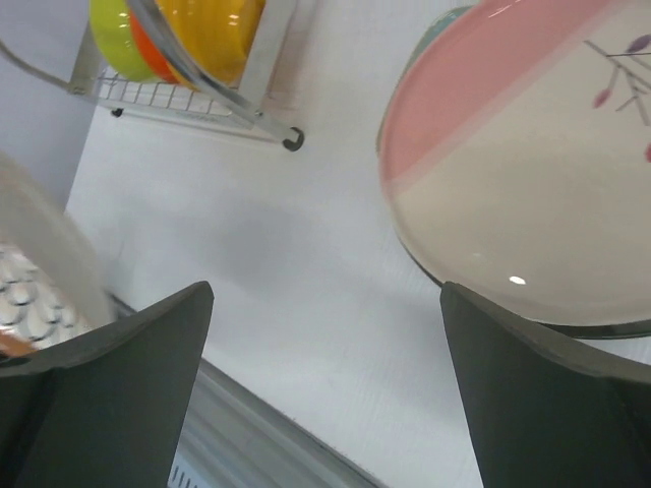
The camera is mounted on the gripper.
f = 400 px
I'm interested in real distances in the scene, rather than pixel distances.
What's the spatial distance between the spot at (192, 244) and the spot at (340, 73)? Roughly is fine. Approximately 25 centimeters.
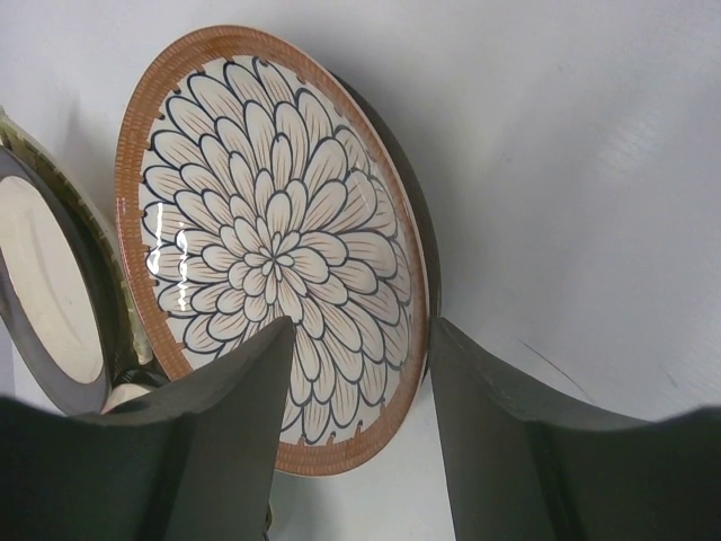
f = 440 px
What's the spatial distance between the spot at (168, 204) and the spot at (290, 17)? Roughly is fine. Approximately 12 centimeters.
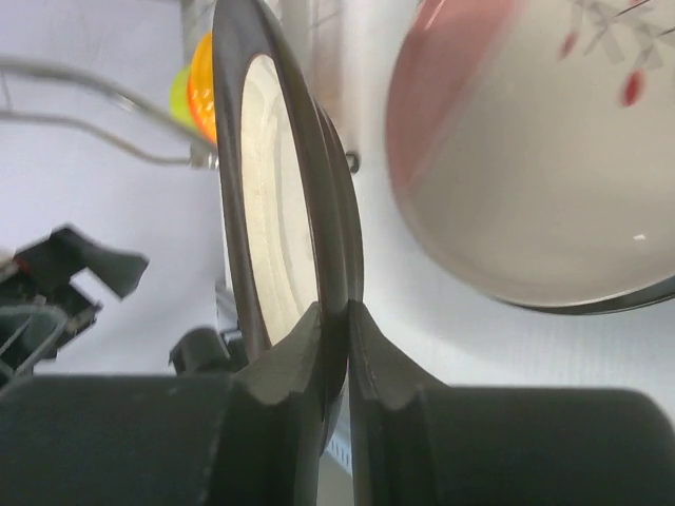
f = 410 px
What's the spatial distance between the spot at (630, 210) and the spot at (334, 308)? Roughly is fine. Approximately 14 centimeters.
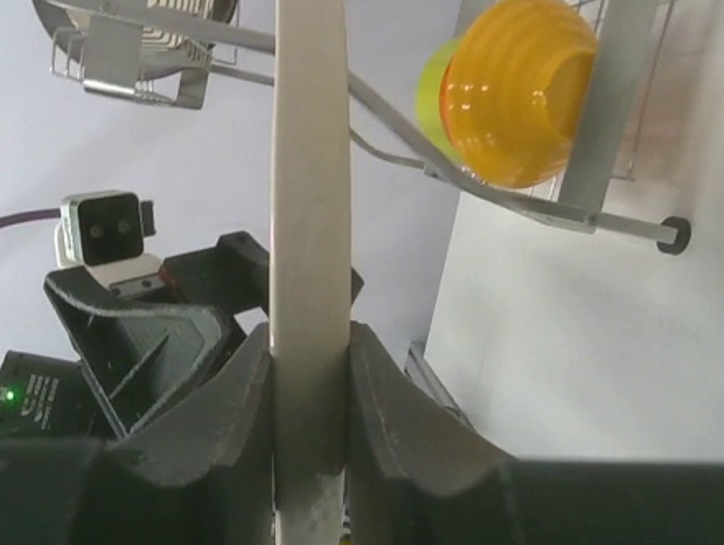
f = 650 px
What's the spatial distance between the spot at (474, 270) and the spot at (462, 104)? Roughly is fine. Approximately 39 centimeters.
